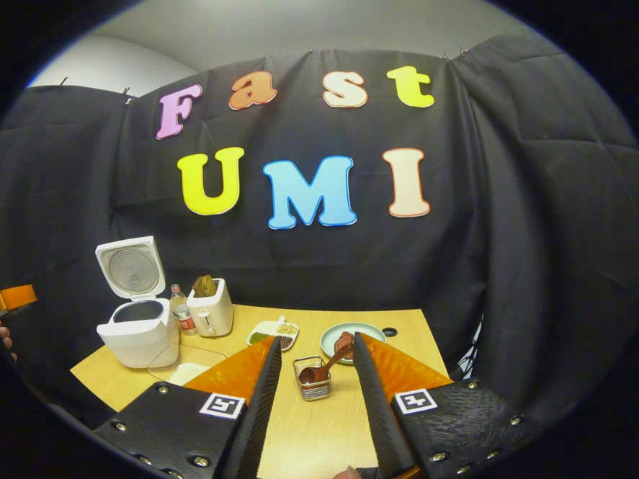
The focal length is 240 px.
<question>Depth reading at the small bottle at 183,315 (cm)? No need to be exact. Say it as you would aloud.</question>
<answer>Sixty-five centimetres.</answer>
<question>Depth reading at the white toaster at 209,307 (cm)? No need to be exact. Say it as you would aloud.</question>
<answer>Sixty-five centimetres.</answer>
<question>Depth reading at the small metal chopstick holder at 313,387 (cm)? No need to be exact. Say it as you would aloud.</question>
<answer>Forty-one centimetres.</answer>
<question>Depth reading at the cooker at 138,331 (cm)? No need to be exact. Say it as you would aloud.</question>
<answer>Forty-one centimetres.</answer>
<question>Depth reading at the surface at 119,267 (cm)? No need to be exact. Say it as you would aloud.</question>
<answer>Fifty-six centimetres.</answer>
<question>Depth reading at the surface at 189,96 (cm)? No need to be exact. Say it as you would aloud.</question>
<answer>Seventy-seven centimetres.</answer>
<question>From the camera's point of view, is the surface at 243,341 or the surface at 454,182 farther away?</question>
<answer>The surface at 454,182.</answer>
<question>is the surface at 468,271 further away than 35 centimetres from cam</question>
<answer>Yes.</answer>
